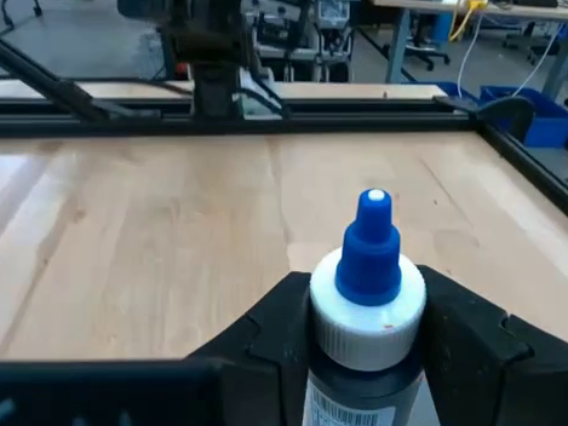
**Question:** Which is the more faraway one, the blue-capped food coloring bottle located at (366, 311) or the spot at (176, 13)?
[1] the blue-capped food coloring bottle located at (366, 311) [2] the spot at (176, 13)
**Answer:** 2

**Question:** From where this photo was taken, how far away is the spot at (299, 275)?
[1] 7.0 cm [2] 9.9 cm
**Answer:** 2

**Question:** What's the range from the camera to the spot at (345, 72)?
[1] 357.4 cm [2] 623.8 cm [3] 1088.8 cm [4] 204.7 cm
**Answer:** 4

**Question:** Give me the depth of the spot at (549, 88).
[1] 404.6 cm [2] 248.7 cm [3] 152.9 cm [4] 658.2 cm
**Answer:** 2

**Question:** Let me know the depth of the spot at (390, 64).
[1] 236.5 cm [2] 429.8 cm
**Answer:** 1

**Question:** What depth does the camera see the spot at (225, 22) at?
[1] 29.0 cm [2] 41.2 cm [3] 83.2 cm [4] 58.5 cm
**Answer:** 2

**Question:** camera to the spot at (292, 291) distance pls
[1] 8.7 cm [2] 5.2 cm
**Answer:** 1

